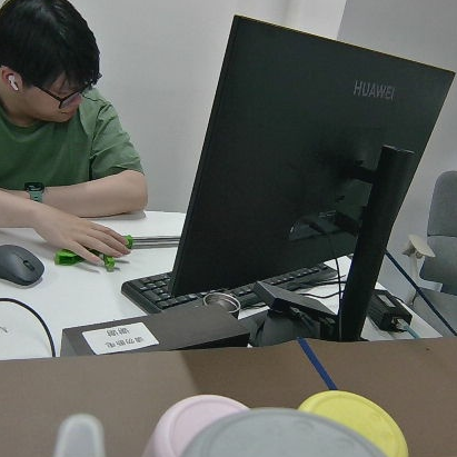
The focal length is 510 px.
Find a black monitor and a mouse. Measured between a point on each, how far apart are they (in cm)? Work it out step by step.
Black monitor: at (309, 107), depth ~ 60.6 cm
Mouse: at (15, 265), depth ~ 81.8 cm
Difference across the image ~ 48.2 cm
Depth difference = 81.8 - 60.6 = 21.2 cm
Total distance = sqrt(difference across the image**2 + depth difference**2) = sqrt(48.2**2 + 21.2**2) = 52.7 cm
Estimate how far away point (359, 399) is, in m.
0.270
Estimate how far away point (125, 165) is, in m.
1.151
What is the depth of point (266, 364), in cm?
56.2
